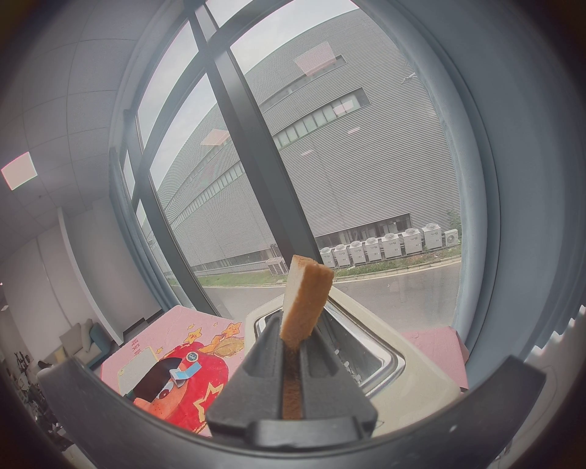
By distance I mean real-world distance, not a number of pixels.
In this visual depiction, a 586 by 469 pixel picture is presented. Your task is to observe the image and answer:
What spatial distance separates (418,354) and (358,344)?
47 mm

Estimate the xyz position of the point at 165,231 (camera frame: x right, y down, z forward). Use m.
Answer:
(-1.289, -0.028, 1.350)

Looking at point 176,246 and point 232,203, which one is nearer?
point 232,203

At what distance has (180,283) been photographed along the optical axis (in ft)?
4.51

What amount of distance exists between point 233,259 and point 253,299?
32.3cm

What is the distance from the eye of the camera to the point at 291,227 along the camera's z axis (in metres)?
0.58

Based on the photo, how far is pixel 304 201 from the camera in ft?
2.06

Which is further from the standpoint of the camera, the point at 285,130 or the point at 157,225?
the point at 157,225

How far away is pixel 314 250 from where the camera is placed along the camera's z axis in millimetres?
650

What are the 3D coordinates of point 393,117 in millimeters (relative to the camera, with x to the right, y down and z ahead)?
(330, -382, 388)

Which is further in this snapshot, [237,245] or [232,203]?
[237,245]

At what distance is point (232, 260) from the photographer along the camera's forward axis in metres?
1.02

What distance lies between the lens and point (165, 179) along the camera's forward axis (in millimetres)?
1069

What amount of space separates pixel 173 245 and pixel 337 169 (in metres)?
1.67

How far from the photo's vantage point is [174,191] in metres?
1.06

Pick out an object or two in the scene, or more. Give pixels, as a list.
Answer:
- bread (305, 299)

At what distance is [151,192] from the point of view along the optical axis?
1261 mm

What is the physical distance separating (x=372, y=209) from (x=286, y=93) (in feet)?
1.73
